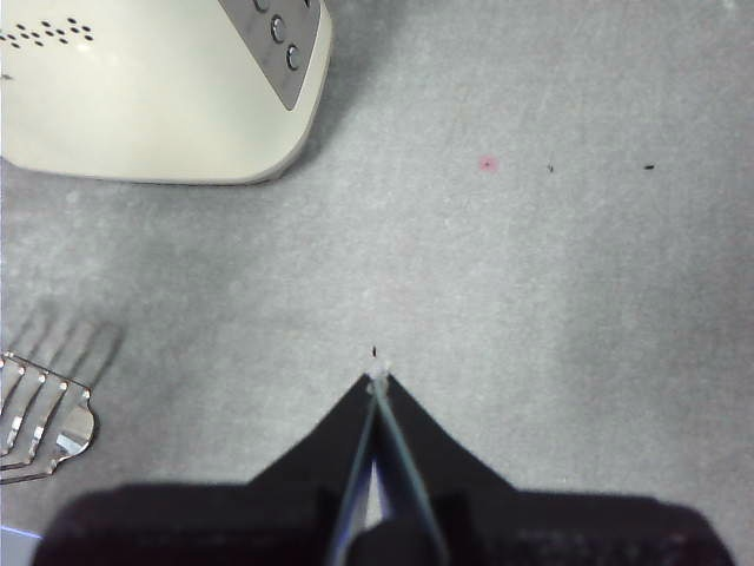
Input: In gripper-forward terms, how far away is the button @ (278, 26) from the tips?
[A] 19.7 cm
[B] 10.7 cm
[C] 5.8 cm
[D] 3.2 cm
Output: A
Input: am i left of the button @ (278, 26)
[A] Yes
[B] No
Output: B
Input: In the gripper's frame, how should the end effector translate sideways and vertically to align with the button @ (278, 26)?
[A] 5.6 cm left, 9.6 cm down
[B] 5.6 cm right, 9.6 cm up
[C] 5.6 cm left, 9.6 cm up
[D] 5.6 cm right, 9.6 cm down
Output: C
